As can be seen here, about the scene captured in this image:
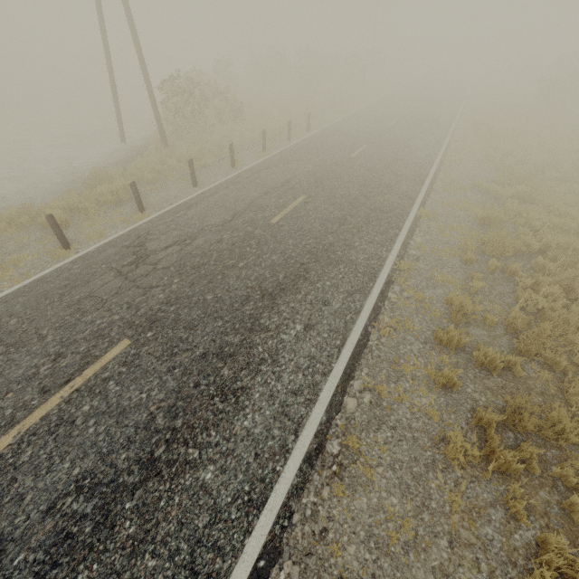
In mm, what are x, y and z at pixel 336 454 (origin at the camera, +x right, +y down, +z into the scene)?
(691, 2404, 4215)

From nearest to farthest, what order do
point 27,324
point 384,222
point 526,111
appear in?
1. point 27,324
2. point 384,222
3. point 526,111

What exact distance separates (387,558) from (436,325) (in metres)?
4.17

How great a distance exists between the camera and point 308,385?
4863 millimetres

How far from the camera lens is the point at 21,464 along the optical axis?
382 cm

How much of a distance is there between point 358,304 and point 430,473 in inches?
128

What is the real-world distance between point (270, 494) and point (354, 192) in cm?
968

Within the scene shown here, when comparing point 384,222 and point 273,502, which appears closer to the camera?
point 273,502

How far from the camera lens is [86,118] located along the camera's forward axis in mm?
21734

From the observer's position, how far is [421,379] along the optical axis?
519 centimetres

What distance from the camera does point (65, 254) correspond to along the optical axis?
7668mm

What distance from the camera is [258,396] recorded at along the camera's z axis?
4664 millimetres

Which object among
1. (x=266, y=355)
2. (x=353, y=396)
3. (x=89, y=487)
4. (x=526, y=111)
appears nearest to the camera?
(x=89, y=487)

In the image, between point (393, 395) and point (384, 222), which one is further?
point (384, 222)

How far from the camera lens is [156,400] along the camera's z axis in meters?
4.53

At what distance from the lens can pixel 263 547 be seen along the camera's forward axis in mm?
3357

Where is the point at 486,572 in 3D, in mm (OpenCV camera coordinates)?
(2267, 3258, 3336)

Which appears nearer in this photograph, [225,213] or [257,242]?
[257,242]

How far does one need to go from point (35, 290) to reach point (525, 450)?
379 inches

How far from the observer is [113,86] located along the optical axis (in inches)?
568

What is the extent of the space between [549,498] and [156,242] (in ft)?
30.1

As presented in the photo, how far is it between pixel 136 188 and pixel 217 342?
6.69 metres
